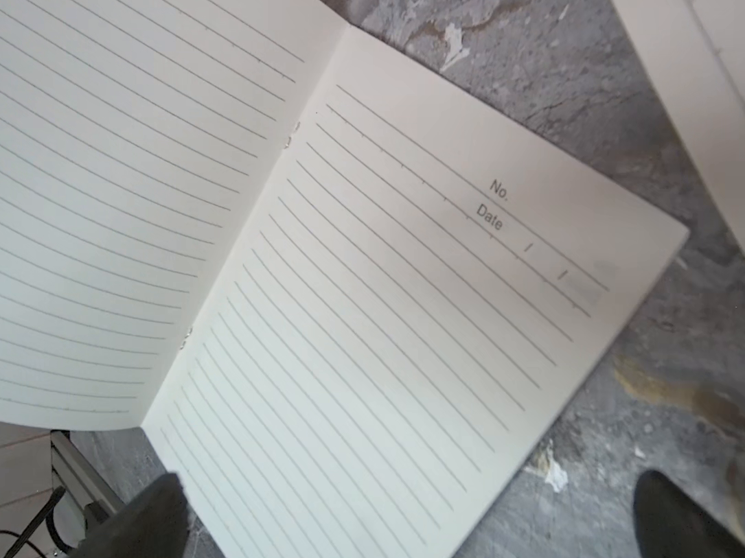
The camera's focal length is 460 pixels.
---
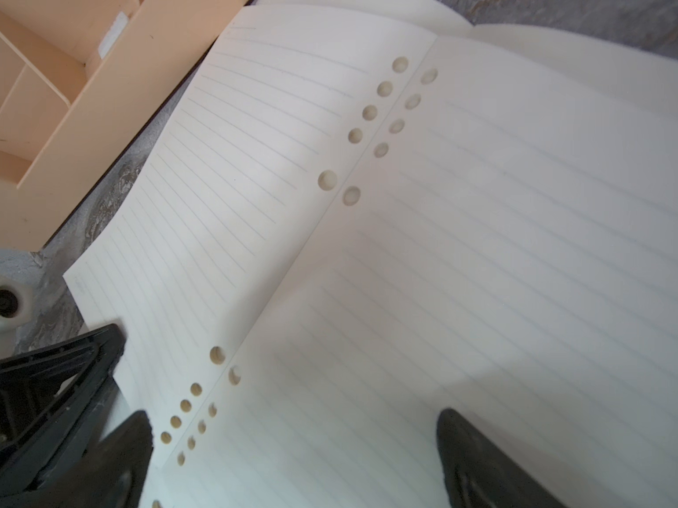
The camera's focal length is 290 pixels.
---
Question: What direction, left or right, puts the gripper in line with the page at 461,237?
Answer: Right.

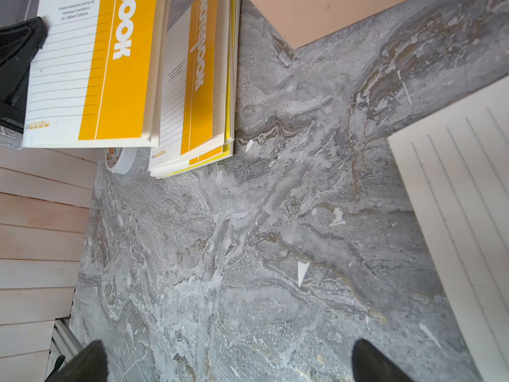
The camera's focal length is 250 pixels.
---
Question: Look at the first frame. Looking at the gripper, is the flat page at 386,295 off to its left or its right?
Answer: Left.

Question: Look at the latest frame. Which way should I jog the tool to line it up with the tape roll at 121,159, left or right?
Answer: Left.

